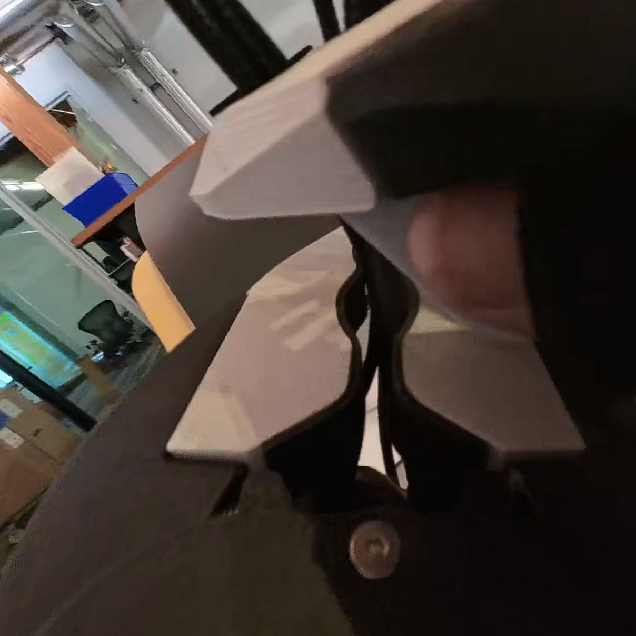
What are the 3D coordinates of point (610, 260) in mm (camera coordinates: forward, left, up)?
(38, -29, 6)

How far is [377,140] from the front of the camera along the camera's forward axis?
4.0cm

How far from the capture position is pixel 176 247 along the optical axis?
53.4cm

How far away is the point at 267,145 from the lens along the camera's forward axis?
0.178 ft

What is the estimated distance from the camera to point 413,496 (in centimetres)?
11.2

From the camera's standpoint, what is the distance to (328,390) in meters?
0.075

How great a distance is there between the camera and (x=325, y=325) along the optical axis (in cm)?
8.7

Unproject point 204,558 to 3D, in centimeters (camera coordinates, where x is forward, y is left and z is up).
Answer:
(5.6, 1.2, -2.6)

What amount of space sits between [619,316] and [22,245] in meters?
5.812

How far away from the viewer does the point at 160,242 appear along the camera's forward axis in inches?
21.60

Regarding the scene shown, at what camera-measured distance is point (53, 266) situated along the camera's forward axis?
5.170 m

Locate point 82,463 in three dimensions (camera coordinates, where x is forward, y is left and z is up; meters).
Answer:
(0.072, 0.033, -0.020)

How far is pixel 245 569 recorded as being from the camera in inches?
2.13
